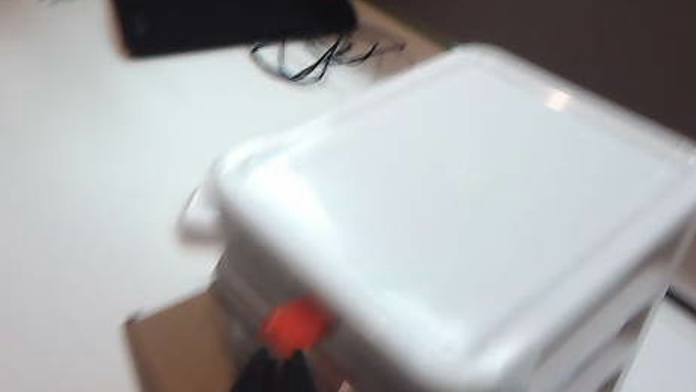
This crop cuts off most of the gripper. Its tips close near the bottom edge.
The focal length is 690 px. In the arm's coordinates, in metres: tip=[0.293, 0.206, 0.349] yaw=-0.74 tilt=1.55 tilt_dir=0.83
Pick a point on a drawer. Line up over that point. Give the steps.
Drawer: pixel (474, 235)
Spot straight below the gripper: below the picture
Error right in the picture ≈ 0.058 m
Error up in the picture ≈ 0.118 m
Picture right, in the arm's axes = (cos(yaw), sin(yaw)) = (cos(-0.74), sin(-0.74)) = (0.738, -0.674)
Picture up, in the arm's axes = (-sin(yaw), cos(yaw)) = (0.674, 0.738)
Move = error right · picture right + error up · picture up = 0.058 · (0.738, -0.674) + 0.118 · (0.674, 0.738) = (0.122, 0.048) m
New position = tip + move = (0.293, 0.206) + (0.122, 0.048) = (0.415, 0.254) m
Distance to move = √(0.122² + 0.048²) = 0.131 m
Lined up before moving (within 0.02 m)? 0.131 ≥ 0.02, so no
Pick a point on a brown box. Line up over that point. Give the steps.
Brown box: pixel (179, 364)
Spot straight below the gripper: below the picture
Error right in the picture ≈ -0.062 m
Error up in the picture ≈ 0.171 m
Picture right, in the arm's axes = (cos(yaw), sin(yaw)) = (cos(-0.74), sin(-0.74)) = (0.738, -0.674)
Picture up, in the arm's axes = (-sin(yaw), cos(yaw)) = (0.674, 0.738)
Move = error right · picture right + error up · picture up = -0.062 · (0.738, -0.674) + 0.171 · (0.674, 0.738) = (0.069, 0.168) m
New position = tip + move = (0.293, 0.206) + (0.069, 0.168) = (0.362, 0.374) m
Distance to move = √(0.069² + 0.168²) = 0.182 m
Lined up before moving (within 0.02 m)? 0.182 ≥ 0.02, so no
